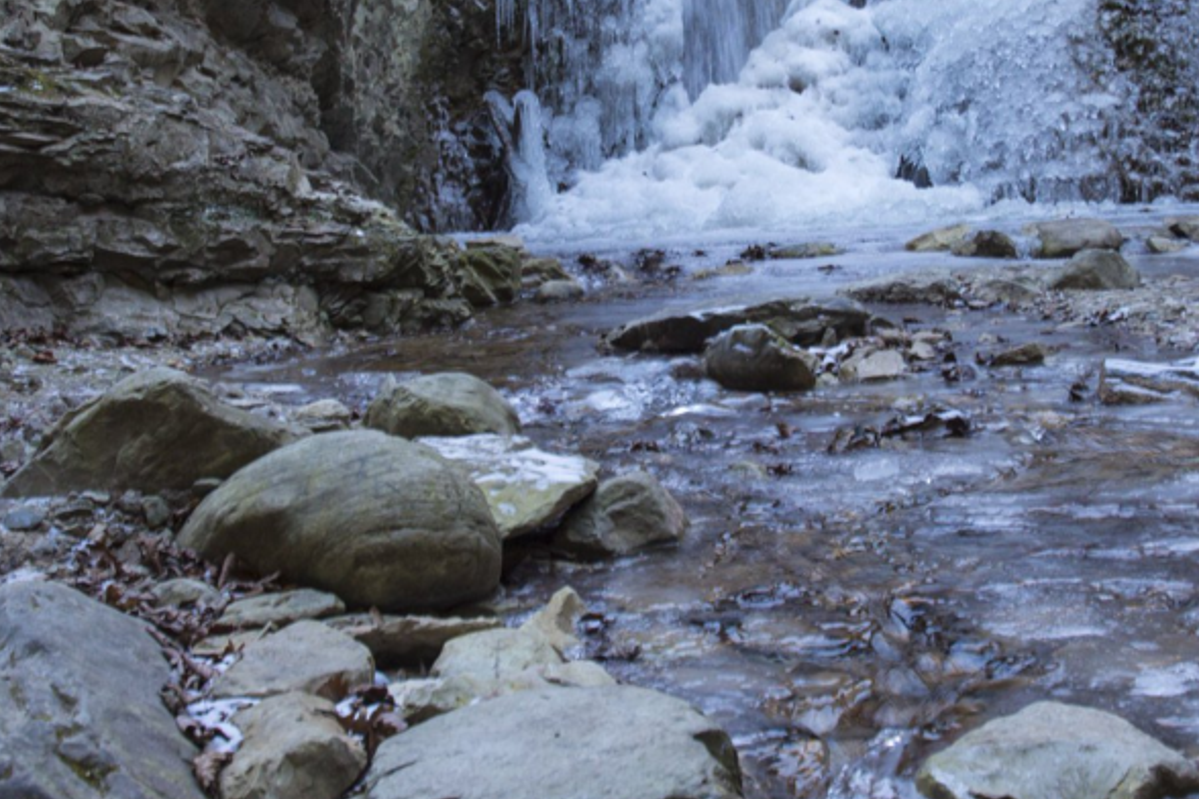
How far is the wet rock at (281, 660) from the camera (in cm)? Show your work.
Opposite edges: (214, 677), (372, 681)
Physical size: about 30.7 cm
Size in pixels = sqrt((372 - 214)^2 + (681 - 677)^2) = 158 px
Focal length: about 1240 px
Depth = focal length * physical size / size in pixels = 1240 * 30.7 / 158 = 240.9 cm
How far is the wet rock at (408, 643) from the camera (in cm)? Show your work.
Opposite edges: (342, 619), (502, 626)
Physical size: about 34.6 cm
Size in pixels = sqrt((502 - 342)^2 + (626 - 619)^2) = 160 px
Depth = focal length * physical size / size in pixels = 1240 * 34.6 / 160 = 268.1 cm
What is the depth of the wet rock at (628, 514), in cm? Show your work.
Opposite edges: (554, 543), (680, 504)
Physical size: about 36.4 cm
Size in pixels = sqrt((680 - 554)^2 + (543 - 504)^2) = 132 px
Depth = focal length * physical size / size in pixels = 1240 * 36.4 / 132 = 341.9 cm
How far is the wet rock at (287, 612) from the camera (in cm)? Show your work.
Opposite edges: (213, 627), (345, 606)
Physical size: about 30.1 cm
Size in pixels = sqrt((345 - 213)^2 + (627 - 606)^2) = 134 px
Depth = focal length * physical size / size in pixels = 1240 * 30.1 / 134 = 278.5 cm
